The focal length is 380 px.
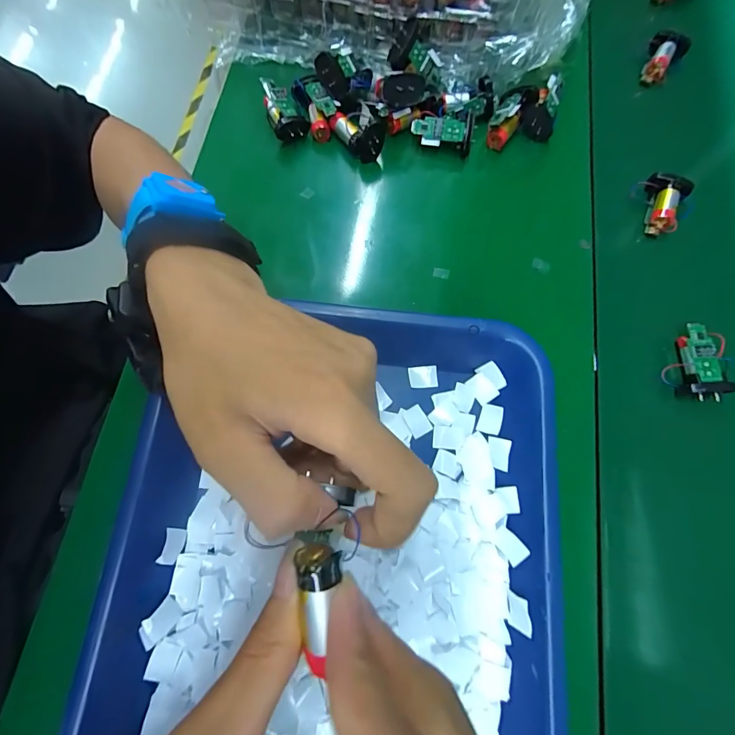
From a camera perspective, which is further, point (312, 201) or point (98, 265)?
point (98, 265)

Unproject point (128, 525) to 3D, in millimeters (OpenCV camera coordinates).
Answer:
(-143, 94, 224)

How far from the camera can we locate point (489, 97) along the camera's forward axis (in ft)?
1.08

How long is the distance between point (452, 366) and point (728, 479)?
47.3cm

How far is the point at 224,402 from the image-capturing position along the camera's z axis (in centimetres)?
13.4

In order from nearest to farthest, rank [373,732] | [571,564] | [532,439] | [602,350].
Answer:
[373,732], [532,439], [571,564], [602,350]

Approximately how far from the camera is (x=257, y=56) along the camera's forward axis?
346mm

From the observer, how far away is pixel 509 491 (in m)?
0.24

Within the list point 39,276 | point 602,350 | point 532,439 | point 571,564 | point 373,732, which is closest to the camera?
point 373,732

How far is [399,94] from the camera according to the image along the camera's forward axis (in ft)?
0.96

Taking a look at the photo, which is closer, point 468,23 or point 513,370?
point 513,370

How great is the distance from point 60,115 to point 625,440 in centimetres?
69.2

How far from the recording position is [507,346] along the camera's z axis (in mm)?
250

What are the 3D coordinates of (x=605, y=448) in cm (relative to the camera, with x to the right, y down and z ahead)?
(34.2, 11.7, 54.6)

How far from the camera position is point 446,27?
31.7 centimetres

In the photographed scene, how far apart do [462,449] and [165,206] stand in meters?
0.23

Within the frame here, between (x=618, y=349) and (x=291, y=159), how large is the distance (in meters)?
0.57

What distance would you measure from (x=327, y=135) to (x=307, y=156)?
3.2 cm

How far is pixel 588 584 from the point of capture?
516 millimetres

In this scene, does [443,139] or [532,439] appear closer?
[532,439]

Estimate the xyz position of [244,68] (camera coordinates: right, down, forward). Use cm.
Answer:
(-11.6, -28.0, 34.4)

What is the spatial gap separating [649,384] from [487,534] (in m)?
0.47

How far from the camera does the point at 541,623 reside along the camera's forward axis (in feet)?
0.68
